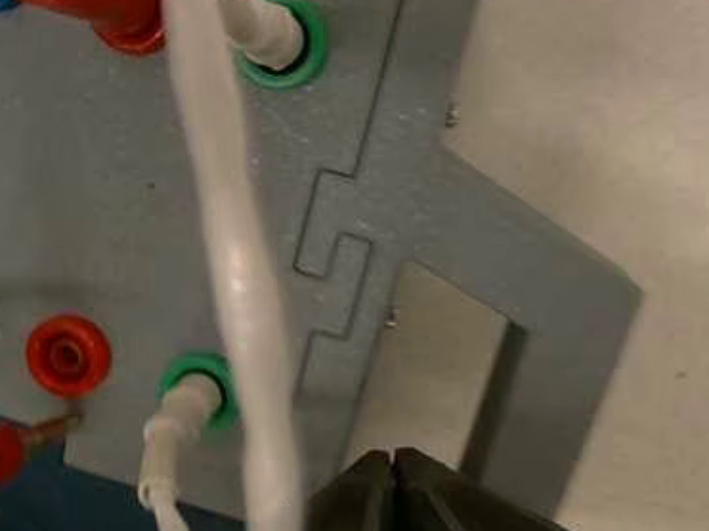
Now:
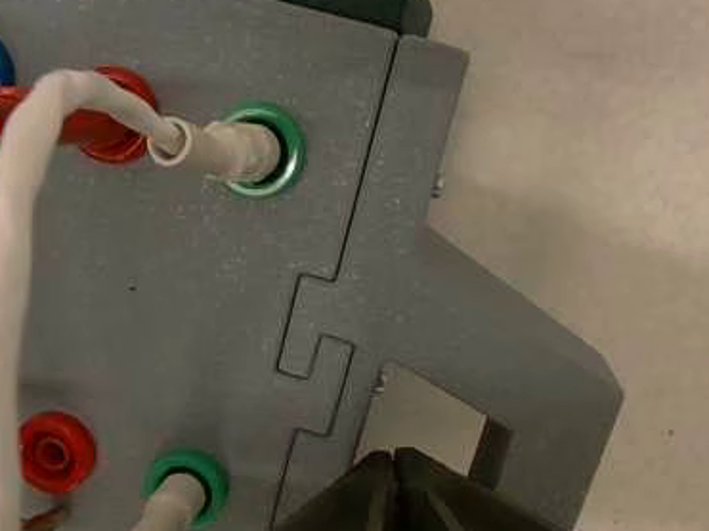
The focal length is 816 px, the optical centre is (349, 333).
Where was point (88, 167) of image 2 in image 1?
[109, 55]
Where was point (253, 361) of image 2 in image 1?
[271, 261]
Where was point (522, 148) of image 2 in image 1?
[535, 84]
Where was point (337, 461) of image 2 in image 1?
[354, 363]
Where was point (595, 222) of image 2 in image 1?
[606, 160]
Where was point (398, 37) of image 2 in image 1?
out of view
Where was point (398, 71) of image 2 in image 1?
out of view
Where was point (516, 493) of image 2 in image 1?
[534, 397]
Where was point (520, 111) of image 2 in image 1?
[533, 47]
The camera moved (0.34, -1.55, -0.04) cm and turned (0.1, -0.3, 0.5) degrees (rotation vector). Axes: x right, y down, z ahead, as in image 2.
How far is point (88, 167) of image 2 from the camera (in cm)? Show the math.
Match in image 1: (109, 55)
Lens distortion: small
With the camera's turn undone = (109, 55) rotated by (-0.1, 0.3, -0.5) degrees = (111, 59)
Shift in y = 59 − 167 = -108 px
Pixels from centre = 59 − 333 = -274 px
Depth = (focal length × move down − pixels from centre × move ahead) ÷ shift = (816 × (-1.55) − (-274) × (-0.04)) ÷ (-108) = (-1264.8 − 10.96) ÷ (-108) = -1275.76 ÷ (-108) = 11.8 cm
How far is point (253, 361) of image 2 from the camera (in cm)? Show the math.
Match in image 1: (271, 261)
Lens distortion: small
With the camera's turn undone = (271, 261) rotated by (-0.1, 0.3, -0.5) degrees = (275, 263)
Shift in y = 263 − 361 = -98 px
Pixels from centre = 263 − 333 = -70 px
Depth = (focal length × move down − pixels from centre × move ahead) ÷ shift = (816 × (-1.55) − (-70) × (-0.04)) ÷ (-98) = (-1264.8 − 2.8) ÷ (-98) = -1267.6 ÷ (-98) = 12.9 cm
